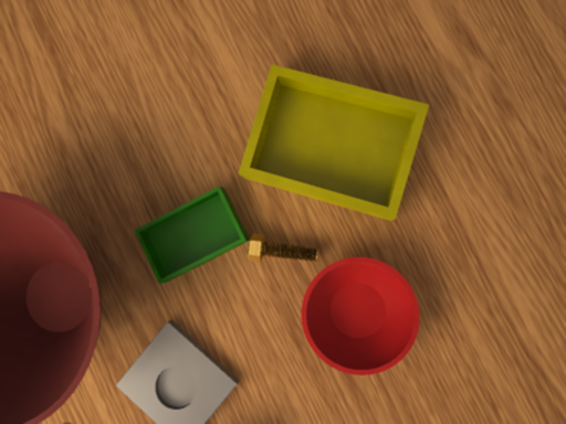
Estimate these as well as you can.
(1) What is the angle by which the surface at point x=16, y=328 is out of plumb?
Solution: 32°
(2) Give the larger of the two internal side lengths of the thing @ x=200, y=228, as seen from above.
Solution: 7.0 centimetres
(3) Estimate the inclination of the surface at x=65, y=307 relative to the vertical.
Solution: 90°
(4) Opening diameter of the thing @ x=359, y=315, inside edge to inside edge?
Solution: 7.6 centimetres
